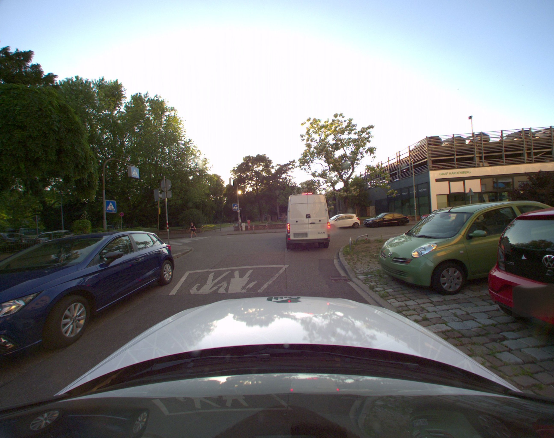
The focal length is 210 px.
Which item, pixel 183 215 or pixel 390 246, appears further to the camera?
pixel 183 215

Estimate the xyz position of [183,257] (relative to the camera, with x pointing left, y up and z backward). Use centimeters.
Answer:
(443, -178, -947)

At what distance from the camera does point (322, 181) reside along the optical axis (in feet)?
79.6

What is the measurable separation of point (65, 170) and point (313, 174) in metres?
19.9

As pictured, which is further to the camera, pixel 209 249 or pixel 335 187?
pixel 335 187

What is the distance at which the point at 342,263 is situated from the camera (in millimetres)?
6451

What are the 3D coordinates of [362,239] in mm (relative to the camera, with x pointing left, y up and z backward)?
(-4537, -1177, -11526)

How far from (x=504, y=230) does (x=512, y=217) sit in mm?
181

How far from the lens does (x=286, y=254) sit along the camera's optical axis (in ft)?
28.7

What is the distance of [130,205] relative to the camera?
91.2ft

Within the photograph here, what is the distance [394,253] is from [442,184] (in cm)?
2597

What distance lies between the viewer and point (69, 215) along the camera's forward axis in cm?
2953

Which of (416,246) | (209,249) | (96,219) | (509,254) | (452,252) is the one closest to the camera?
(509,254)

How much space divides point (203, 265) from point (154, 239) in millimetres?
2502

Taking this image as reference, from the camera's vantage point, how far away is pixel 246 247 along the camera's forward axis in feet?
36.7

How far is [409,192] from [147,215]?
34.8 meters

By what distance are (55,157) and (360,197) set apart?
36.6 metres

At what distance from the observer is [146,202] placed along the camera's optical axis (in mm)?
30784

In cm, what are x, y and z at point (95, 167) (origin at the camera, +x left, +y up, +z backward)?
(647, 173, -725)

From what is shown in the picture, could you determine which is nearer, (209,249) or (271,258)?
(271,258)

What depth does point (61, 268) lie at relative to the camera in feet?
9.49

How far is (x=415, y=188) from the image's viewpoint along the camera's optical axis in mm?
26762

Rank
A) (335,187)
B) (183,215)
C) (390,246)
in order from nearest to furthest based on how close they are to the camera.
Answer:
(390,246) → (335,187) → (183,215)
